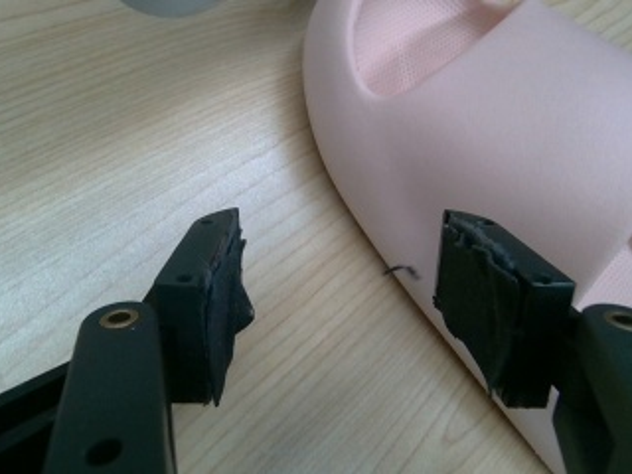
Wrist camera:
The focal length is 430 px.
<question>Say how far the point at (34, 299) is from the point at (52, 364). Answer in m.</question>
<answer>About 0.020 m.</answer>
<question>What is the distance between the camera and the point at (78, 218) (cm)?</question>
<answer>About 13.5 cm.</answer>
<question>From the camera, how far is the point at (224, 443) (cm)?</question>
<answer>About 13.2 cm.</answer>
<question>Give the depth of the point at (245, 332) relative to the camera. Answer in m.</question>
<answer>About 0.144 m.</answer>
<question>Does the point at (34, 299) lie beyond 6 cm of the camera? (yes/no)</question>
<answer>Yes.</answer>
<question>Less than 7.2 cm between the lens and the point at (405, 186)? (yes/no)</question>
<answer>No.</answer>
